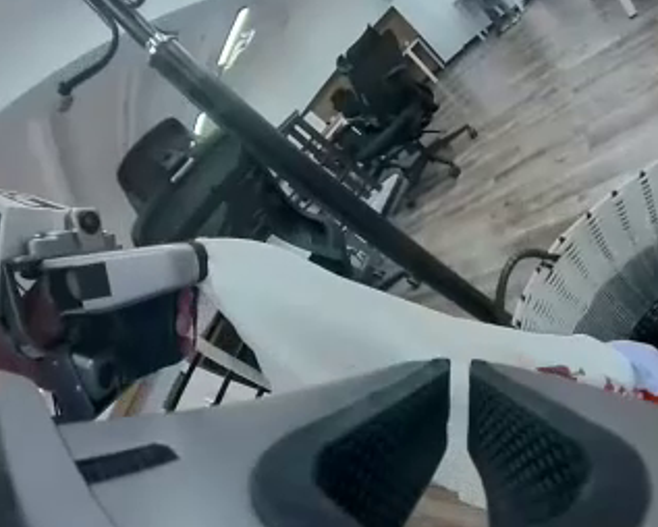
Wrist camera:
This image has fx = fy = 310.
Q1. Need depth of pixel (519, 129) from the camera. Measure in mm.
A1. 1306 mm from the camera.

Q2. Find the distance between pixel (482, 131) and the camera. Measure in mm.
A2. Roughly 1692 mm from the viewpoint.

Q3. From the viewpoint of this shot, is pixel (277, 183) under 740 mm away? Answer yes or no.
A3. No

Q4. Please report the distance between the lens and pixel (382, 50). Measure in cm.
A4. 182.3 cm or so.

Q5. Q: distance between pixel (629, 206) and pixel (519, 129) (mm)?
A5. I'd say 1352 mm.

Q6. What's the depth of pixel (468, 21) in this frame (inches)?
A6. That's 139.6 in.

